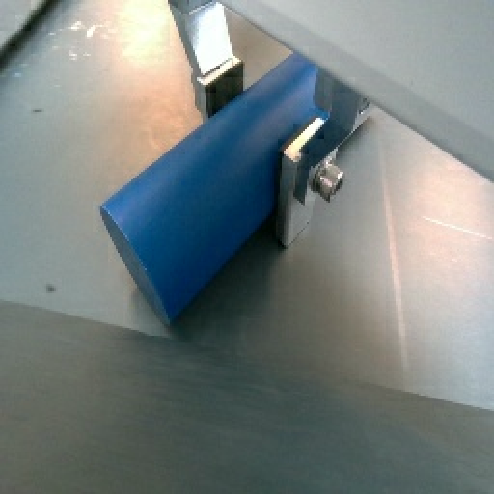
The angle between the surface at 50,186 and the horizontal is 0°.
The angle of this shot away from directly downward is 36°.
